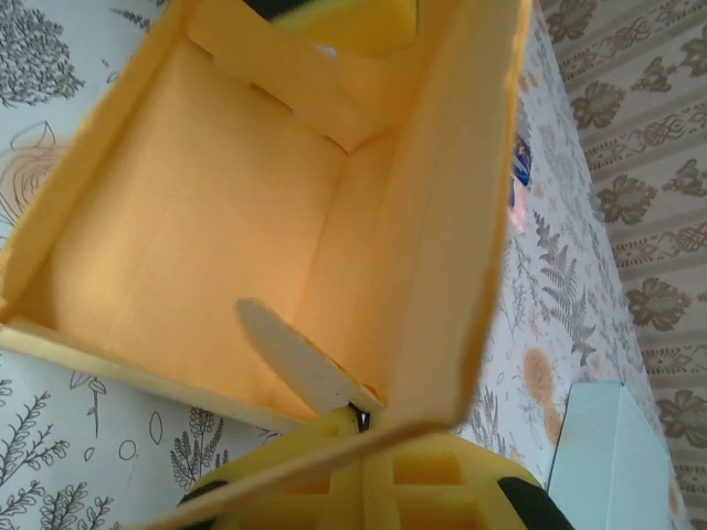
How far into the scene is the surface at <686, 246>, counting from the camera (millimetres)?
523mm
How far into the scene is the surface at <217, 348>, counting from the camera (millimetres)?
171mm
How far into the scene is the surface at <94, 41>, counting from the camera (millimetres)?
178mm
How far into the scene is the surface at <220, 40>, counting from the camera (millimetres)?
186mm
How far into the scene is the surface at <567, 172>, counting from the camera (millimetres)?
512mm
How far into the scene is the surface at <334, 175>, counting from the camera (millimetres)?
223mm
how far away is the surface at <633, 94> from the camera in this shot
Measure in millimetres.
565mm
